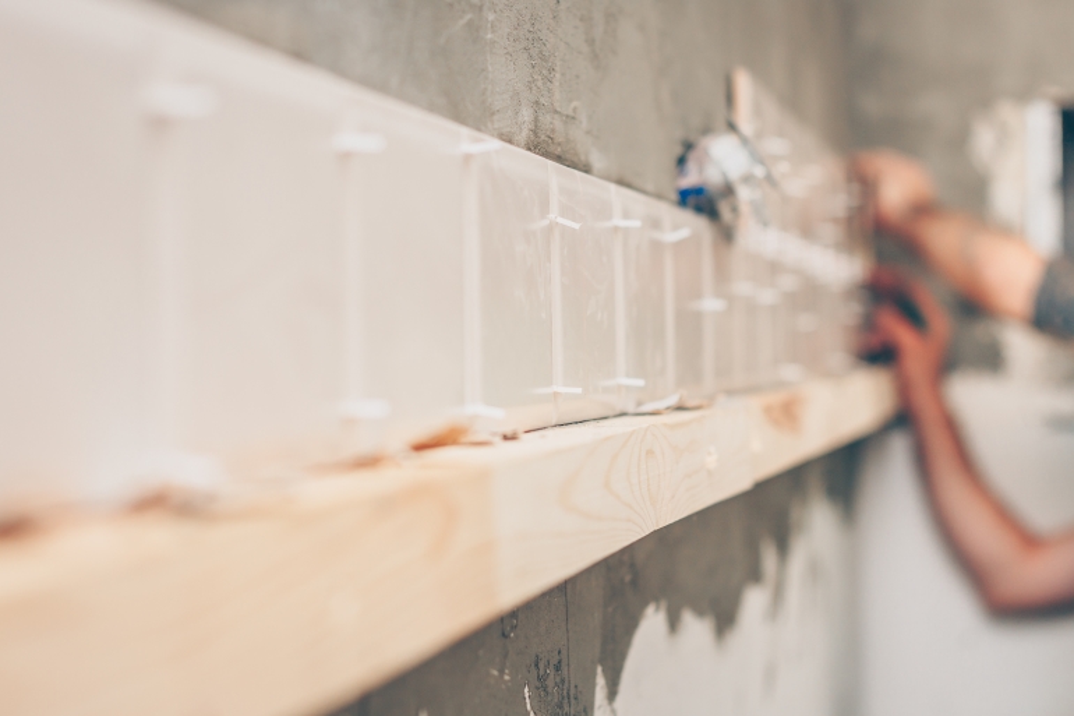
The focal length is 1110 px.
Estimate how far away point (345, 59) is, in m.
0.357
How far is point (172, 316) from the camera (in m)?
0.317
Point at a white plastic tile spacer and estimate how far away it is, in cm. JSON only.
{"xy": [180, 101], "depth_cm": 31.7}
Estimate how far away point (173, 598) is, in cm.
30.1
